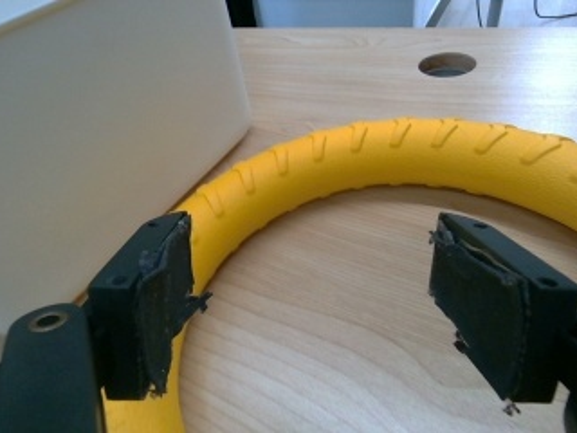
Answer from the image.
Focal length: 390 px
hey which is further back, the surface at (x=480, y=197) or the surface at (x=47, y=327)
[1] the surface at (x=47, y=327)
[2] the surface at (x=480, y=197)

2

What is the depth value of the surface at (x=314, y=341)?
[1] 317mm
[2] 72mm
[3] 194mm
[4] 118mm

3

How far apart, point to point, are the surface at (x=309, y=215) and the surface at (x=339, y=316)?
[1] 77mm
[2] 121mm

1

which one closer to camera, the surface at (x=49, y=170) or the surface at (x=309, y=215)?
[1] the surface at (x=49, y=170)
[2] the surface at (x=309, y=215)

1

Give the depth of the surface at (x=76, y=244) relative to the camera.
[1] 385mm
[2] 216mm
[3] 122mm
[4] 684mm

2

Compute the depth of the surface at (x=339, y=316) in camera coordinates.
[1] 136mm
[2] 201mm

2

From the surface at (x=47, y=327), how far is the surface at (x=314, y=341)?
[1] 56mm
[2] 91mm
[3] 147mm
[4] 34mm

3

